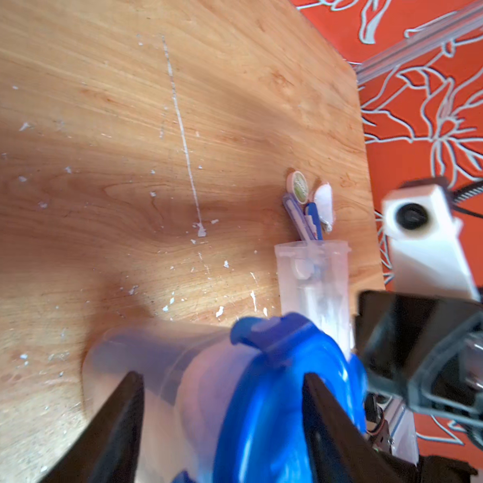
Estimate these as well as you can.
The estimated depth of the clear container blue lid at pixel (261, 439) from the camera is 0.08m.
